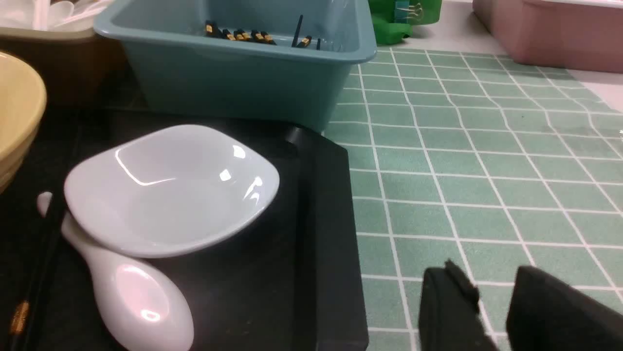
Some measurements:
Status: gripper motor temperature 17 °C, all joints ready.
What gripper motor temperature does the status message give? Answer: The gripper motor temperature is 17 °C.
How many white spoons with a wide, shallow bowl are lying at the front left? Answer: One
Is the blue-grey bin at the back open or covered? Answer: It is open at the top.
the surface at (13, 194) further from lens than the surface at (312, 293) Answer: Yes
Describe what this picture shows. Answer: A glossy white spoon-like utensil lies on a black surface beside a green surface with a white grid, with a blue-grey bin and other containers behind and dark gripper tips at the lower right.
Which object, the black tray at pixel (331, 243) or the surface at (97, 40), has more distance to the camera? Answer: It's the surface at (97, 40).
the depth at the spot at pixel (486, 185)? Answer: Roughly 14.7 inches from the viewpoint.
